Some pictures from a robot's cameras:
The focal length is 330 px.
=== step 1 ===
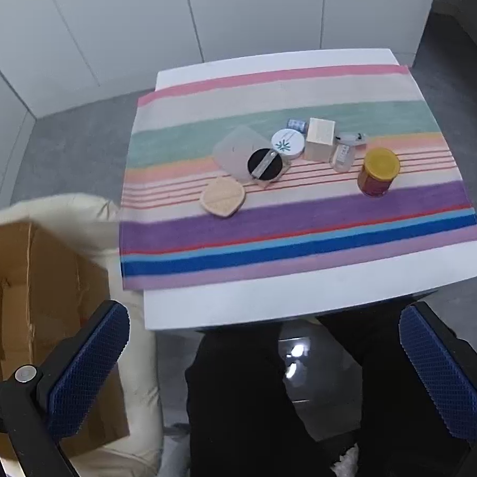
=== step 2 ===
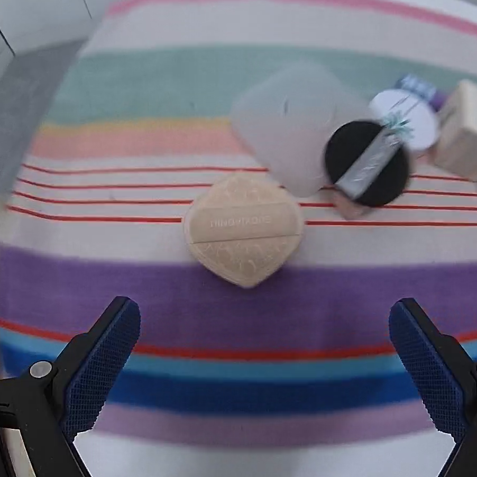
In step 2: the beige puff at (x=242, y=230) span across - 0.063 metres.
